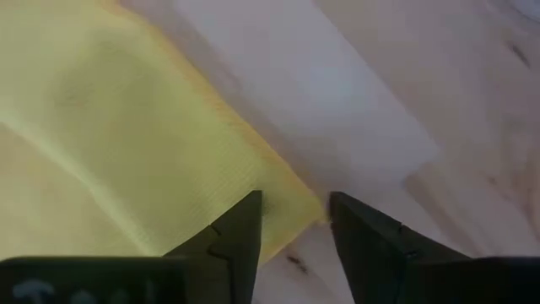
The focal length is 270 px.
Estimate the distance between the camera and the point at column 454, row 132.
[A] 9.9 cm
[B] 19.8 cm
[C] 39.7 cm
[A]
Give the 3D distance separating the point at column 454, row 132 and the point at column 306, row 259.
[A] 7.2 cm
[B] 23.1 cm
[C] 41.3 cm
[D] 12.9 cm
[A]
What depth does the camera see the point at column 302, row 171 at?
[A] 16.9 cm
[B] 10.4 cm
[B]
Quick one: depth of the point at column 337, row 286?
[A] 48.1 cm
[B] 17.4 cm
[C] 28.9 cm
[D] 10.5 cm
[D]
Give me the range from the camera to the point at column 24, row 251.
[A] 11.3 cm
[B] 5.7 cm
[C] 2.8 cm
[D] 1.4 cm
[A]
